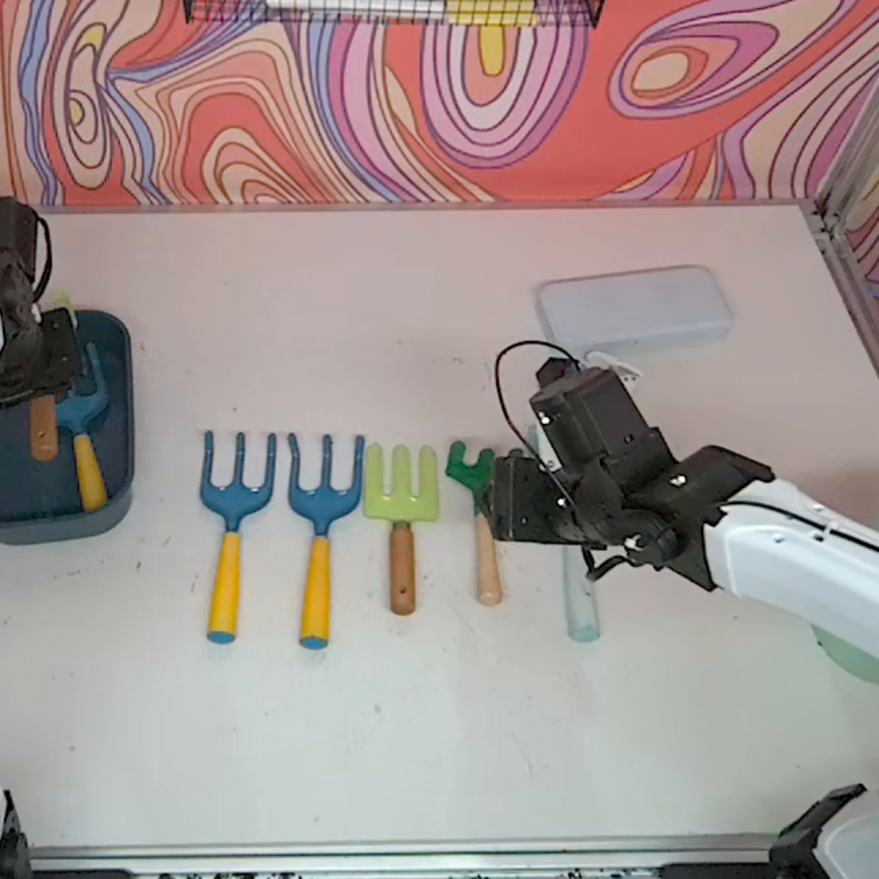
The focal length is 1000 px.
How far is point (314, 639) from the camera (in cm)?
87.6
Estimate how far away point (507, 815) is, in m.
0.819
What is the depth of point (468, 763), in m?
0.830
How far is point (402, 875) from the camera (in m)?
0.786
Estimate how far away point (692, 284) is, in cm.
112.8
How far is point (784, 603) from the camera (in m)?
0.572
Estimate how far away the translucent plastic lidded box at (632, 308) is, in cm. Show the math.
True span: about 22.0 cm
Edge pixels: (537, 320), (727, 296)
Span in pixels = sqrt((727 - 537)^2 + (320 - 296)^2) = 192 px
Depth = focal length * true span / span in pixels = 1000 * 22.0 / 192 = 114.6 cm
